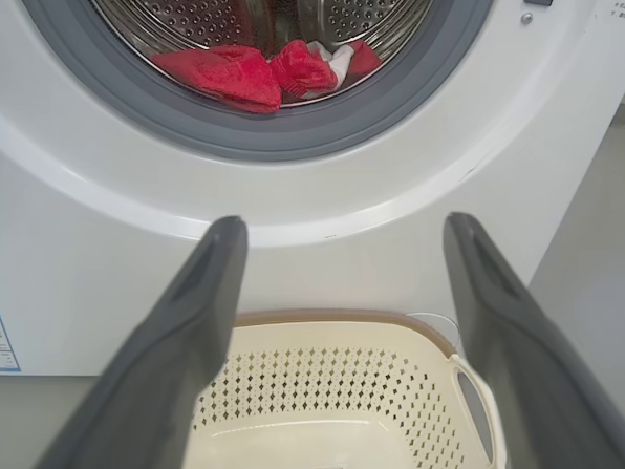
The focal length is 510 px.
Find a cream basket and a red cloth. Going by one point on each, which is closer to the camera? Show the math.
Cream basket: at (330, 397), depth ≈ 56.0 cm
Red cloth: at (303, 71), depth ≈ 45.1 cm
Comparison: 45.1 < 56.0
Closer: red cloth
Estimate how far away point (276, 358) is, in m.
0.522
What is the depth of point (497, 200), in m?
0.441
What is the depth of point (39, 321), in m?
0.469
